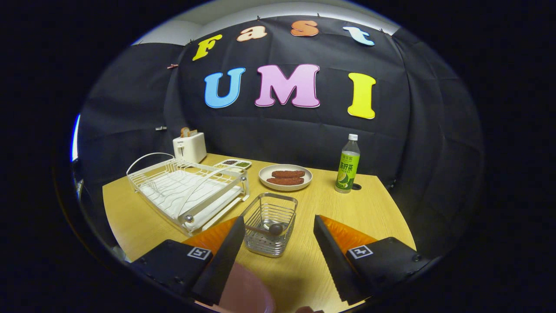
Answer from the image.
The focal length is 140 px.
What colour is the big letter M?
The letter M is pink.
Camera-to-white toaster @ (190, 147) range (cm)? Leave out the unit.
56.2
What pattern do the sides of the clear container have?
Horizontal ridges.
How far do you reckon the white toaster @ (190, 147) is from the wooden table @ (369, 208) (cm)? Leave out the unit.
75.1
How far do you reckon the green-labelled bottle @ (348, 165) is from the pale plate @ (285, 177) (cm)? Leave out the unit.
22.5
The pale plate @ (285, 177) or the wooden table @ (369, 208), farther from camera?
pale plate
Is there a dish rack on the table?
Yes, on the left.
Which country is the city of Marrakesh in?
Morocco.
